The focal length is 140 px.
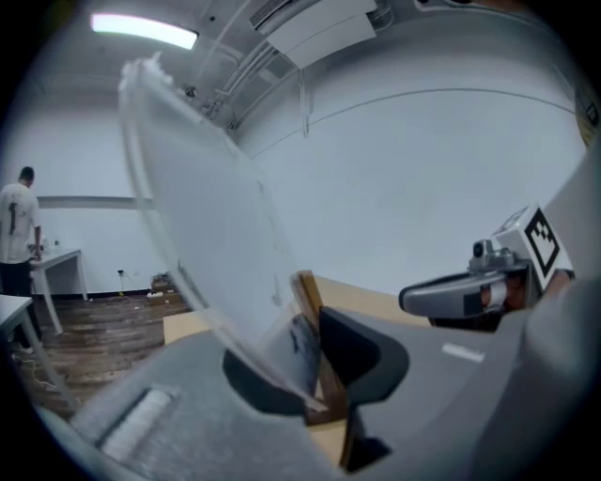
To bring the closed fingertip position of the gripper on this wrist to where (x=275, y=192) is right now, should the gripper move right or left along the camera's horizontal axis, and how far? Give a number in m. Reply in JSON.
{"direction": "left", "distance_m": 0.330}

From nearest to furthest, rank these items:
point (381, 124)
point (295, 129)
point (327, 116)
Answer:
point (381, 124) → point (327, 116) → point (295, 129)

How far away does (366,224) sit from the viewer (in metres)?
0.88

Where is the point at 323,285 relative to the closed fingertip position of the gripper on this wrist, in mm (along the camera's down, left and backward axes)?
(268, -114, -825)

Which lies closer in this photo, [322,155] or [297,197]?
[322,155]

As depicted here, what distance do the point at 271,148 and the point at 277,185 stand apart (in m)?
0.53

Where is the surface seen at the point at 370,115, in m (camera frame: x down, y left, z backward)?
(-0.913, -0.480, -0.801)

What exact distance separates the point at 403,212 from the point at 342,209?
405 millimetres

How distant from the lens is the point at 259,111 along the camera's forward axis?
1.72 m

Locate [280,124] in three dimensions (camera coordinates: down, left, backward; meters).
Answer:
(-1.370, 0.305, -1.431)

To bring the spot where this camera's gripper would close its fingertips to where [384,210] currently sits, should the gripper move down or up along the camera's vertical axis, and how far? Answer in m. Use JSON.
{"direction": "up", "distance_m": 0.220}

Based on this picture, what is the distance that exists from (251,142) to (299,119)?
101.0 cm

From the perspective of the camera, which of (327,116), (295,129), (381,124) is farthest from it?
(295,129)

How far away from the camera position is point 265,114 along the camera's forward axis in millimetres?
1641

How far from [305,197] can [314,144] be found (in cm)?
50.1

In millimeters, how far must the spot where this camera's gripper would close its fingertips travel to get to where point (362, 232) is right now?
870

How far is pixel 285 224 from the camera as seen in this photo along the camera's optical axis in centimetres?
137.1

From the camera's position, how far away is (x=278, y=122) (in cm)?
145.3

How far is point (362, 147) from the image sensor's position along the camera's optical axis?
34.31 inches

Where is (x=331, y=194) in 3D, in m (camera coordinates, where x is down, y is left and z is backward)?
(-0.326, -0.199, -1.038)

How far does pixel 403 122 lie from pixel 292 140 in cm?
103.7

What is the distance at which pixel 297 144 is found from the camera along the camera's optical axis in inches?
49.71

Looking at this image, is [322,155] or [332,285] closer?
[332,285]

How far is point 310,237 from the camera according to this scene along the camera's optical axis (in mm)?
1173

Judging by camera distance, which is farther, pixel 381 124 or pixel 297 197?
pixel 297 197

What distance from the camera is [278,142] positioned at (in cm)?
144.8

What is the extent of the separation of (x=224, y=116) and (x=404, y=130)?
2.76m
